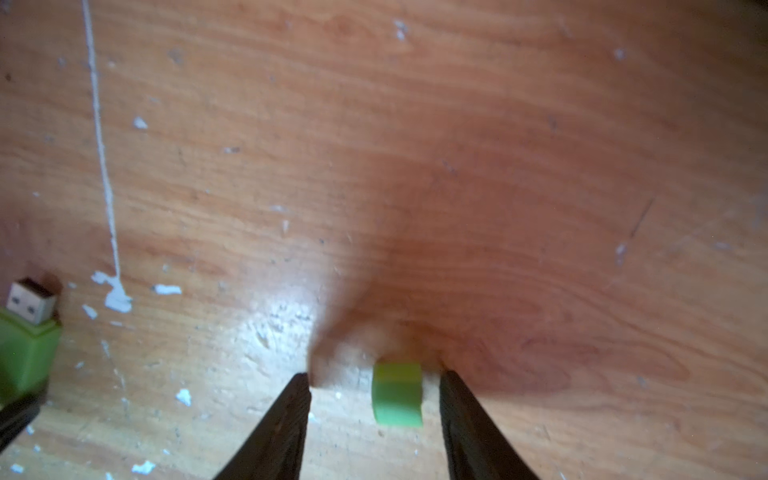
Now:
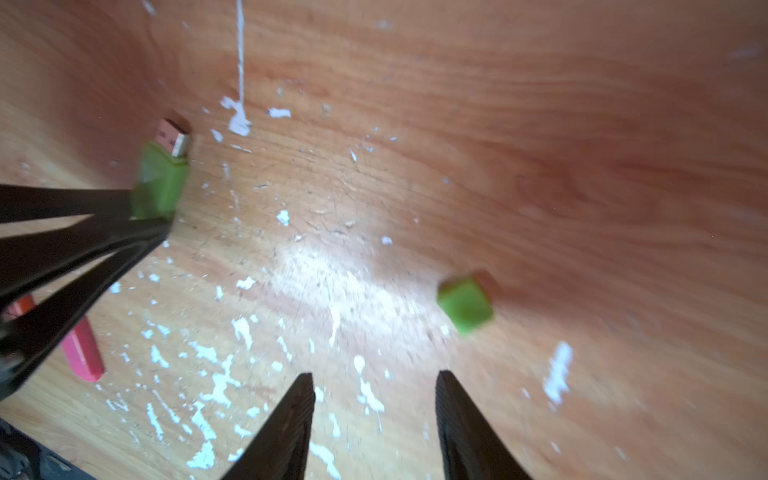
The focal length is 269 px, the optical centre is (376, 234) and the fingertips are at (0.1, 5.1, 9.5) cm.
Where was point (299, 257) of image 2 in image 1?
[208, 436]
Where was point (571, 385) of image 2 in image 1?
out of view
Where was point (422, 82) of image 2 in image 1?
[328, 264]
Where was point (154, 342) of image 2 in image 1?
out of view
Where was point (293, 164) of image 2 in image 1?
[190, 342]
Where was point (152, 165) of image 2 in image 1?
[6, 339]
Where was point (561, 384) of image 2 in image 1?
out of view
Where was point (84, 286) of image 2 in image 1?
out of view
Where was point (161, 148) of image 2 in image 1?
[16, 317]
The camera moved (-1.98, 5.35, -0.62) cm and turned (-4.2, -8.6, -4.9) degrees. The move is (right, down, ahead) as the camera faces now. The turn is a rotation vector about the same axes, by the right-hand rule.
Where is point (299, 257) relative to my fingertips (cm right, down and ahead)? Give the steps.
In image 1: (208, 436)
Lens distortion: small
Without the rotation = (208, 436) rotated by (4.2, 8.6, 4.9) degrees = (252, 381)
Shift in y = 381 - 257 = 124 px
Pixels from centre = 381 - 234 = 147 px
Depth = (focal length * move down - pixels from centre * move ahead) / shift = (269 * 5.35 - 147 * (-0.62)) / 124 = (1439.15 - (-91.14)) / 124 = 1530.29 / 124 = 12.3 cm
Right of the camera = (x - centre x) * depth / focal length = (299 - 376) * 12.3 / 269 = -3.5 cm
Down from the camera = (y - centre y) * depth / focal length = (257 - 234) * 12.3 / 269 = 1.1 cm
Offset = (right, down, depth) - fingertips = (-3.5, 1.1, 12.3) - (0.1, 5.1, 9.5) = (-3.6, -4.0, 2.8) cm
Between the fingers? no
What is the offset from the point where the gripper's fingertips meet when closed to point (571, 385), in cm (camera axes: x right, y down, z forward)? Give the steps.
In image 1: out of view, so can't triangulate
Estimated depth: about 11.5 cm
Right of the camera: about 8.4 cm
Down from the camera: about 6.0 cm
Offset = (right, down, depth) - fingertips = (8.4, 6.0, 11.5) - (0.1, 5.1, 9.5) = (8.3, 0.9, 2.0) cm
Between the fingers? no
